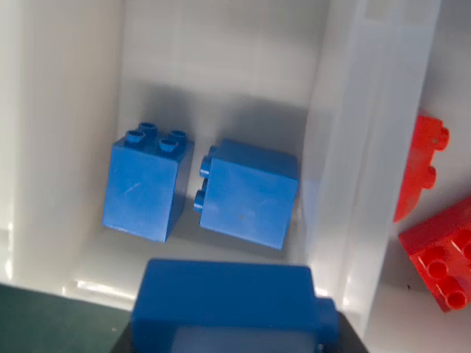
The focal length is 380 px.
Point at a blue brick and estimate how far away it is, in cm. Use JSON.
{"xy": [243, 199], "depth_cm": 16.7}
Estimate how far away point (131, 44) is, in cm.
19.4
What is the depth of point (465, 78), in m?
0.17
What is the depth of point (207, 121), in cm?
19.6
